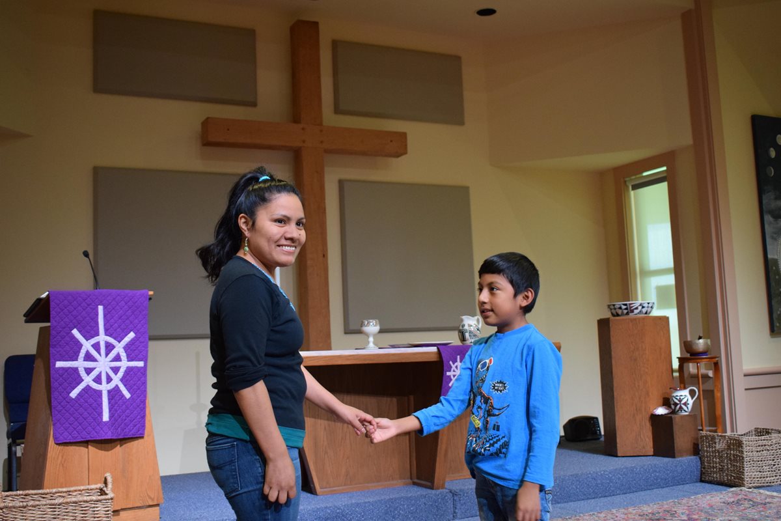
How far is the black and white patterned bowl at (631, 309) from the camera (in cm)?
459.4
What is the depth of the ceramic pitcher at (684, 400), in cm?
443.0
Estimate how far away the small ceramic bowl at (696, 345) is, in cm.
468.8
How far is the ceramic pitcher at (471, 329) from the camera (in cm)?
401.2
